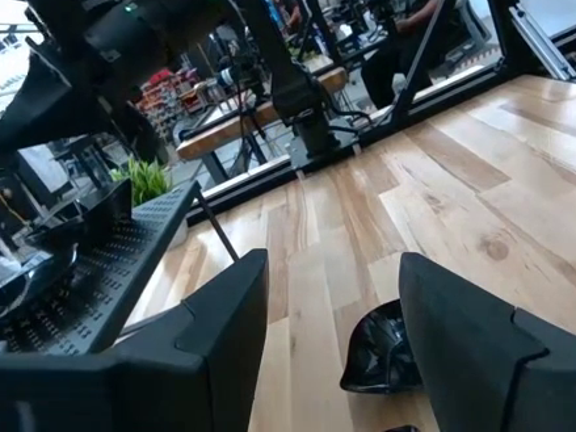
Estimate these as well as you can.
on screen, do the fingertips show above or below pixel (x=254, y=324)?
Above.
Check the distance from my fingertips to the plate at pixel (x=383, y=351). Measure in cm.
21.5cm.
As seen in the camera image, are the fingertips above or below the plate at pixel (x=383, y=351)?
Above.
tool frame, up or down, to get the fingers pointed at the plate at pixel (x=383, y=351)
Down.
